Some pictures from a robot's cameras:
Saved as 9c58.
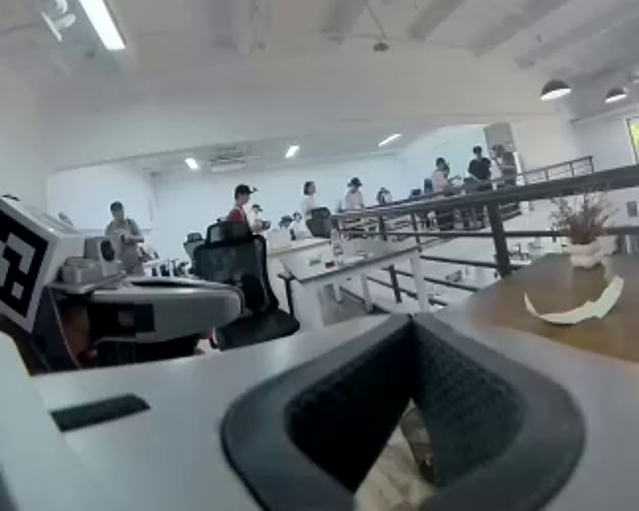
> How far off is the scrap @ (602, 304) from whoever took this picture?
0.49 m
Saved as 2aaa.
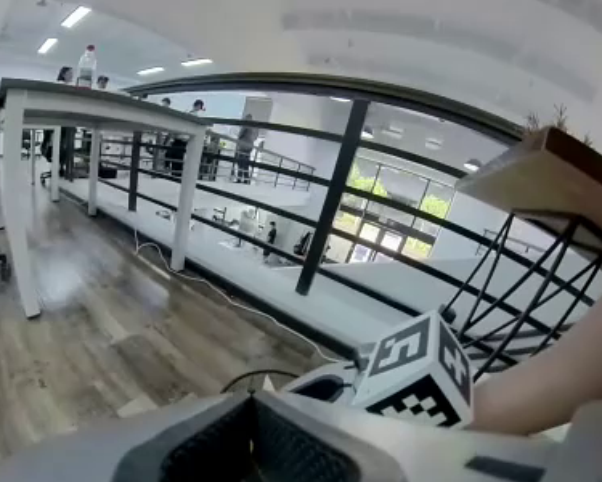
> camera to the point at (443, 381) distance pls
0.13 m
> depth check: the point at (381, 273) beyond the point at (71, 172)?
No
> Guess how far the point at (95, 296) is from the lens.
0.73 m
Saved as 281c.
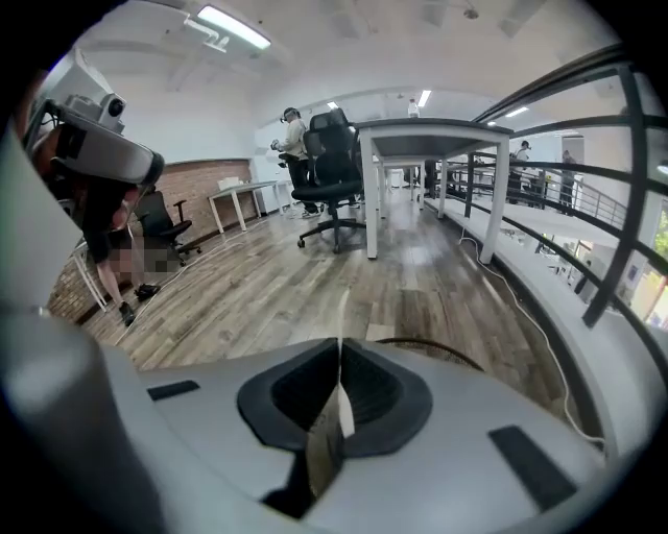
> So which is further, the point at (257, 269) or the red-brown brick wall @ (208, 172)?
The red-brown brick wall @ (208, 172)
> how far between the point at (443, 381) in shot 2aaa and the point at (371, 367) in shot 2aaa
0.06 m
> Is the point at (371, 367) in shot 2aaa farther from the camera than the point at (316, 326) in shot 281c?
No
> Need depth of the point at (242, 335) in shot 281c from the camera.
0.55 m
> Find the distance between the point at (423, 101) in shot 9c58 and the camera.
4.22 m
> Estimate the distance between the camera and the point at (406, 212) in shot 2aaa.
0.91 m
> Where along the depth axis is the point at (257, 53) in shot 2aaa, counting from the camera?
4.06 m
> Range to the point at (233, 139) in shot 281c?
2.38 m
